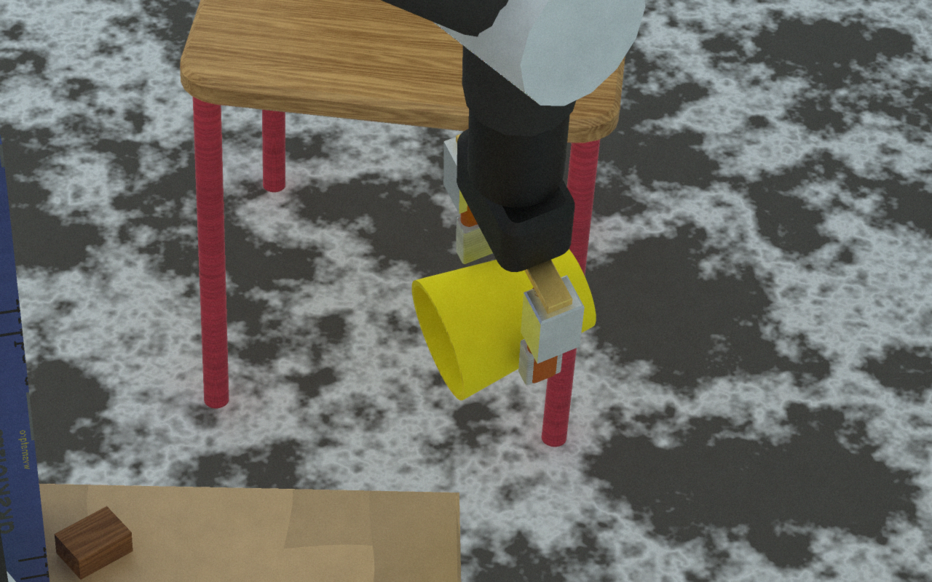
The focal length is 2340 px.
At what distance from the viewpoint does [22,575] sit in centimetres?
118.2

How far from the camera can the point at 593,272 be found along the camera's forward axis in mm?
2806

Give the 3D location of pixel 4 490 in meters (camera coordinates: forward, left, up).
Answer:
(1.137, 0.225, -0.097)

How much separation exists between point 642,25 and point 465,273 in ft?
6.726

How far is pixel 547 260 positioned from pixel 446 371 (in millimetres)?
143

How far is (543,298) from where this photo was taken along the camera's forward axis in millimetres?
1089

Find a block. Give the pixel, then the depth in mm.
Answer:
(93, 543), 1197 mm

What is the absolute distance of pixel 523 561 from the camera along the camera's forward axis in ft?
8.077

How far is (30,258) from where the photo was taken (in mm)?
2774

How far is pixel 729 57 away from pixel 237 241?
29.65 inches

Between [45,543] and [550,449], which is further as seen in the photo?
[550,449]

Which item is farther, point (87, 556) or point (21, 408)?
point (87, 556)

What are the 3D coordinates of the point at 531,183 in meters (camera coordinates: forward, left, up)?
(1.041, -0.029, 0.048)

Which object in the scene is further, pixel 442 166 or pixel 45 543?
pixel 442 166

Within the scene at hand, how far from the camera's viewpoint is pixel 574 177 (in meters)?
2.330

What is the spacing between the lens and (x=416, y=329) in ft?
8.914

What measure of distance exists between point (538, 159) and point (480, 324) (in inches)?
6.26

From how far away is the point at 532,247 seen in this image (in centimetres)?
107.4
